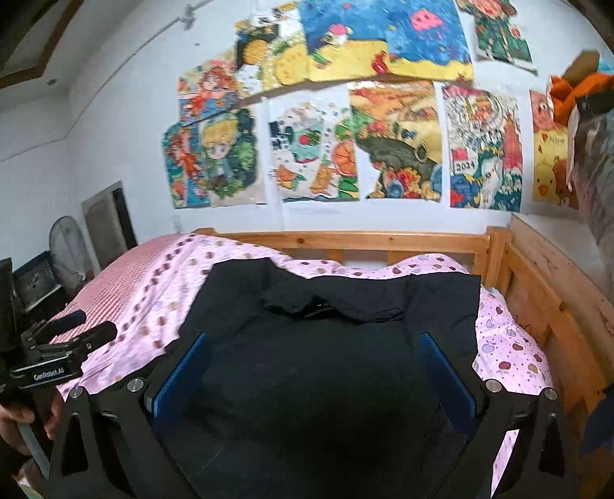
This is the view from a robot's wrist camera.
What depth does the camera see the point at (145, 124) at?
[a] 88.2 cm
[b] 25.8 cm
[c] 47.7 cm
[a] 88.2 cm
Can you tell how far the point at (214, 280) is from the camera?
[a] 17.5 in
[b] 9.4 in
[a] 17.5 in
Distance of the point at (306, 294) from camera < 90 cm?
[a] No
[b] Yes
[b] Yes
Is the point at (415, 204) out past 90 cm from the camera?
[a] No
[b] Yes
[a] No
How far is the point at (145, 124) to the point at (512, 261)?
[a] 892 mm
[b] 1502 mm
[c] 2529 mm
[b] 1502 mm
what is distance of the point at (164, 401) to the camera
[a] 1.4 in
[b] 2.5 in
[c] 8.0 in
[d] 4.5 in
[b] 2.5 in
